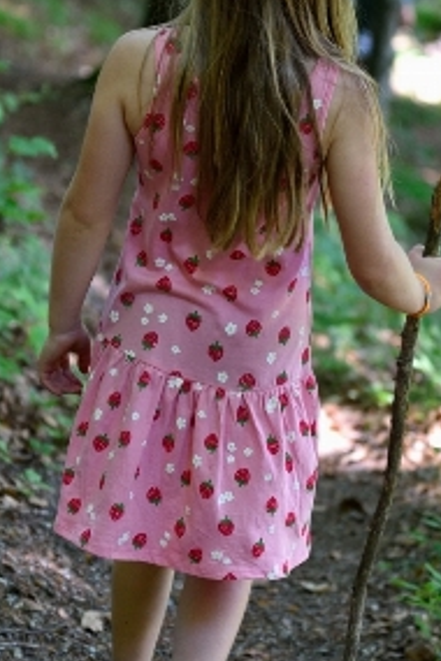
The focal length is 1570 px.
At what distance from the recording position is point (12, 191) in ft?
19.7

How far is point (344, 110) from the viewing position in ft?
10.1

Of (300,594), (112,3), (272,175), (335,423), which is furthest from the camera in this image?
(112,3)

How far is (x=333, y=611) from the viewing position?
4.80m

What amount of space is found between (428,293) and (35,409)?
2.20m

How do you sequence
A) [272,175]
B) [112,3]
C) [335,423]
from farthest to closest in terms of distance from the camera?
1. [112,3]
2. [335,423]
3. [272,175]

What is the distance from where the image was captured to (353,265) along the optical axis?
3.21 metres

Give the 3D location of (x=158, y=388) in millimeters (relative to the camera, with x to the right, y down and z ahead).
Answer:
(-127, 119, 3226)

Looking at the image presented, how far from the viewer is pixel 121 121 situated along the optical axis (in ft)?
10.4

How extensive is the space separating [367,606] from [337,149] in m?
2.04

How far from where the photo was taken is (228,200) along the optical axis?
311 centimetres

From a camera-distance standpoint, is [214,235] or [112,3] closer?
[214,235]

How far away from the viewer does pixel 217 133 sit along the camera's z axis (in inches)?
121

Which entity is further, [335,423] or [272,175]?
[335,423]

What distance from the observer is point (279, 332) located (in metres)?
3.26

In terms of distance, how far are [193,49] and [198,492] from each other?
90 centimetres

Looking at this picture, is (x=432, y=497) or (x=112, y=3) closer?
(x=432, y=497)

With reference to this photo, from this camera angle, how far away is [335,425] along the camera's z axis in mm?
6244

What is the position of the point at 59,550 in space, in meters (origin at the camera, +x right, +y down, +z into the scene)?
(-0.47, 0.64, 4.56)

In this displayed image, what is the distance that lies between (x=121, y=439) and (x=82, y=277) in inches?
13.7

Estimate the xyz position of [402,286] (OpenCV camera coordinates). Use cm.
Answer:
(38, -9, 323)

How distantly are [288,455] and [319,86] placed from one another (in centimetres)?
78

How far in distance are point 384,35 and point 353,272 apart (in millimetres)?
7004
